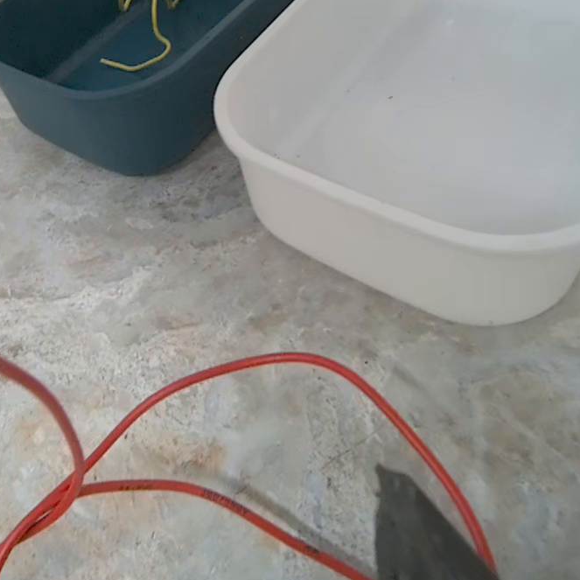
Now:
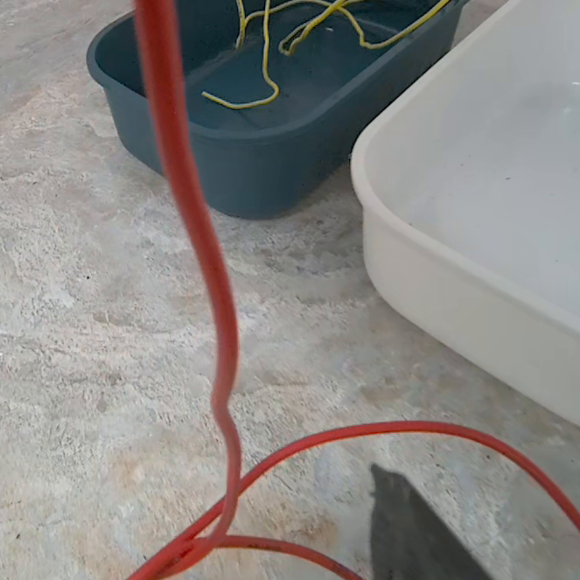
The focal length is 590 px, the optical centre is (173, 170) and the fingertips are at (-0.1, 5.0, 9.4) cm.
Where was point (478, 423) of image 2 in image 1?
[354, 336]
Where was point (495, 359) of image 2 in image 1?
[370, 272]
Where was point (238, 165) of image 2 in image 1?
[124, 125]
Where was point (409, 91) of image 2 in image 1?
[274, 24]
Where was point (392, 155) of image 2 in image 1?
[261, 91]
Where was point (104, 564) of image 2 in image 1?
[6, 525]
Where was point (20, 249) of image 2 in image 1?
out of view
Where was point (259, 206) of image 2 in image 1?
[153, 162]
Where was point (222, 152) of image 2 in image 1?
[105, 115]
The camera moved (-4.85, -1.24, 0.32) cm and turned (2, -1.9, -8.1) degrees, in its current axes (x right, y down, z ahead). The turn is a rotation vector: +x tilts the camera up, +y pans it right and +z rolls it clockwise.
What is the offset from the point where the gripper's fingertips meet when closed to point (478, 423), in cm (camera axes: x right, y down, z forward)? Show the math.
Same point in image 1: (354, 336)
Lens distortion: small
Corrected for the turn = (354, 336) rotated by (-2, 1.9, 8.1) degrees = (350, 386)
Parallax in x = 350 - 478 = -128 px
Pixels from centre = 350 - 173 = 177 px
Depth = (focal length * move right - pixels from centre * move ahead) / parallax = (590 * (-4.85) - 177 * 0.32) / (-128) = (-2861.5 - 56.64) / (-128) = -2918.14 / (-128) = 22.8 cm
Right of the camera ~ 11.9 cm
Down from the camera ~ 9.1 cm
Offset = (right, down, depth) - fingertips = (11.9, 9.1, 22.8) - (-0.1, 5.0, 9.4) = (12.0, 4.1, 13.4) cm
Would closing now pinch that exact spot? no
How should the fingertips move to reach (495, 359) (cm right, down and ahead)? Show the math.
Same point in image 1: (370, 272)
Lens distortion: small
Corrected for the turn = (370, 272) rotated by (-2, 1.9, 8.1) degrees = (375, 323)
Parallax in x = 375 - 495 = -120 px
Pixels from centre = 375 - 173 = 202 px
Depth = (focal length * move right - pixels from centre * move ahead) / parallax = (590 * (-4.85) - 202 * 0.32) / (-120) = (-2861.5 - 64.64) / (-120) = -2926.14 / (-120) = 24.4 cm
Right of the camera ~ 13.4 cm
Down from the camera ~ 7.3 cm
Offset = (right, down, depth) - fingertips = (13.4, 7.3, 24.4) - (-0.1, 5.0, 9.4) = (13.5, 2.3, 15.0) cm
Would closing now pinch that exact spot? no
